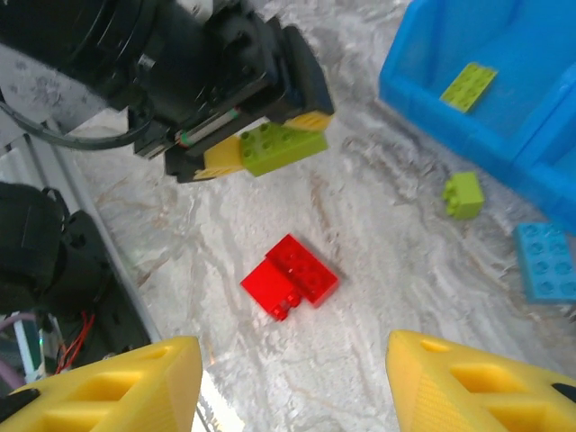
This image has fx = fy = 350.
Tell me the sideways distance I'd have to cover to line up with the small yellow-green lego located at (463,193). Measure in centimetres.
With respect to the gripper tips, the lateral displacement of the small yellow-green lego located at (463,193) is 14.9cm to the right.
Must the end effector translate rightward to align with the light-blue lego located at (544,261)? (Y/N)
Y
Along the gripper's pointing direction, would the red lego located at (290,277) lie beyond a 45cm advance? (Y/N)
N
Given the gripper's current pointing direction, how far ahead of the fingertips is the light-blue lego located at (544,261)? Measure in centimetres.
The gripper's remaining advance to be level with the light-blue lego located at (544,261) is 16.0cm.
Along the tool's pointing axis, how far past the tip is the small yellow-green lego located at (463,193)? Measure in centimetres.
In the pointing direction, the distance still to close between the jaws and the small yellow-green lego located at (463,193) is 20.9cm.
Sighting down the gripper, is the red lego located at (290,277) within 5cm of that line? (Y/N)
N
